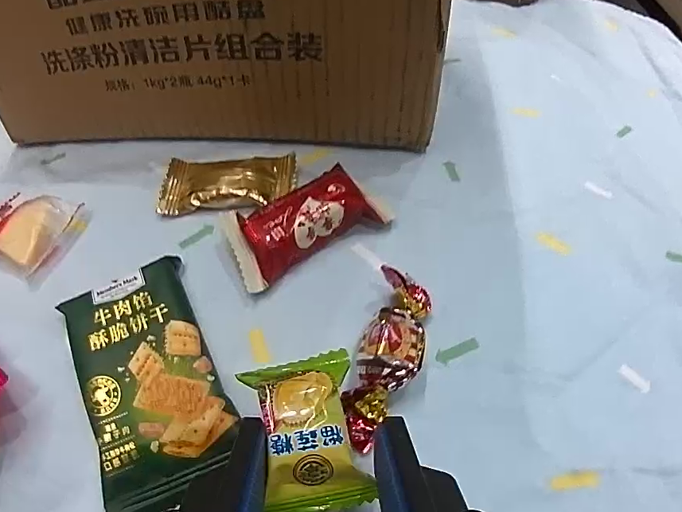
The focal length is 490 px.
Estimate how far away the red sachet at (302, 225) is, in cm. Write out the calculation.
Real size ≈ 5.5 cm
Opposite edges: (236, 257), (368, 195)
Size in the image = √((368 - 236)² + (257 - 195)²) = 146 px
Distance from the camera = focal length · real size / size in the image = 490 · 5.5 / 146 = 18.5 cm
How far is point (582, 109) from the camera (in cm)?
23.8
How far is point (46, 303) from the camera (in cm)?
18.1
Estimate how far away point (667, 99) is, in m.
0.25
